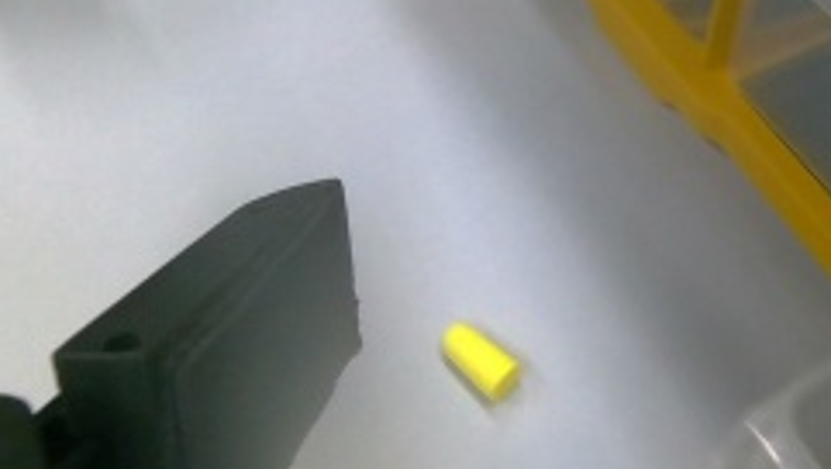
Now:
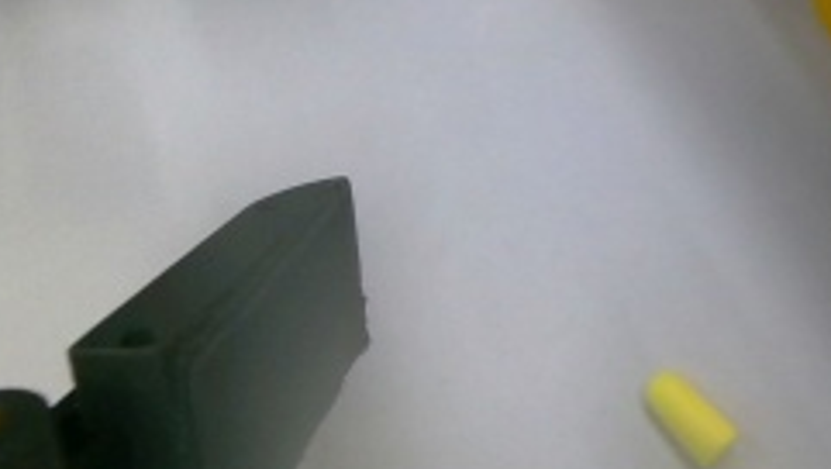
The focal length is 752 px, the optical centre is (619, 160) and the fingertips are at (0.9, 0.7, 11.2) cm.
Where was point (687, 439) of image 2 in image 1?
[477, 376]
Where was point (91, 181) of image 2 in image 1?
out of view
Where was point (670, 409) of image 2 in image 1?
[462, 354]
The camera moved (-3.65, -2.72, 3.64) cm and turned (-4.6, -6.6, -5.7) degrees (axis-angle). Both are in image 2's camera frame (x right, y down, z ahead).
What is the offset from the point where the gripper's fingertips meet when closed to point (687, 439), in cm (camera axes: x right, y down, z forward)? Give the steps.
Same point in image 1: (477, 376)
Lens distortion: small
With the camera's turn undone = (477, 376) rotated by (4.6, 6.6, 5.7) degrees = (550, 299)
Disparity in y = 299 − 439 = -140 px
Pixels from centre = 299 − 160 = 139 px
Depth = (focal length × move down − pixels from centre × move ahead) / disparity = (752 × (-2.72) − 139 × 3.64) / (-140) = (-2045.44 − 505.96) / (-140) = -2551.4 / (-140) = 18.2 cm
Right of the camera = (x − centre x) × depth / focal length = (687 − 619) × 18.2 / 752 = 1.6 cm
Down from the camera = (y − centre y) × depth / focal length = (439 − 160) × 18.2 / 752 = 6.8 cm
Offset = (right, down, depth) − fingertips = (1.6, 6.8, 18.2) − (0.9, 0.7, 11.2) = (0.7, 6.1, 7.0) cm
If I closed now, would that point be between the fingertips? no
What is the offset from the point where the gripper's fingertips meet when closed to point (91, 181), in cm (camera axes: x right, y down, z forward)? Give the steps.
Same point in image 1: out of view, so can't triangulate
Depth by eye ≈ 22.3 cm
Right of the camera = (x − centre x) × depth / focal length = (91 − 619) × 22.3 / 752 = -15.7 cm
Down from the camera = (y − centre y) × depth / focal length = (181 − 160) × 22.3 / 752 = 0.6 cm
Offset = (right, down, depth) − fingertips = (-15.7, 0.6, 22.3) − (0.9, 0.7, 11.2) = (-16.6, -0.1, 11.1) cm
If I closed now, would that point be between the fingertips? no
